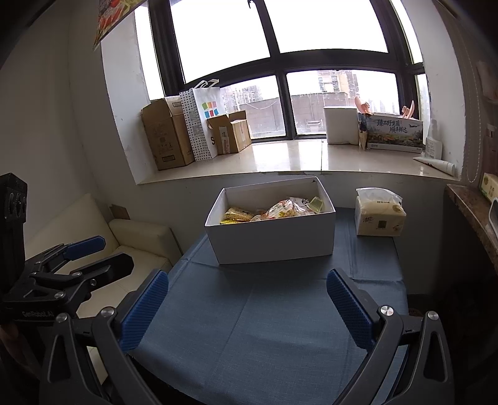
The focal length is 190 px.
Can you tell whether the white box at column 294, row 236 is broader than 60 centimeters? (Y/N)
N.
